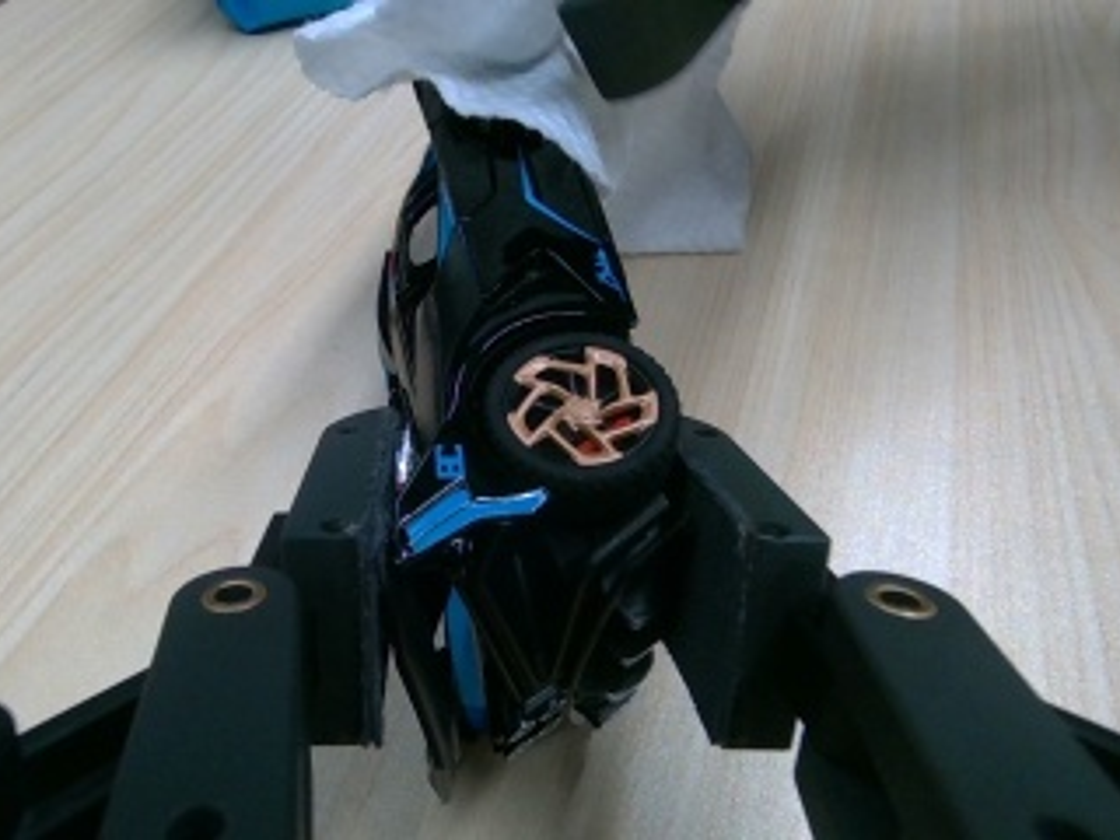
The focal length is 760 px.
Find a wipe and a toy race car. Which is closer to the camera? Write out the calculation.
Wipe: at (691, 173), depth: about 21.3 cm
Toy race car: at (537, 404), depth: about 7.7 cm
Depths: 7.7 < 21.3
Closer: toy race car
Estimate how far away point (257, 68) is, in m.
0.280
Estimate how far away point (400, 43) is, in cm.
9.9
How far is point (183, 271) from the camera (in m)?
0.210
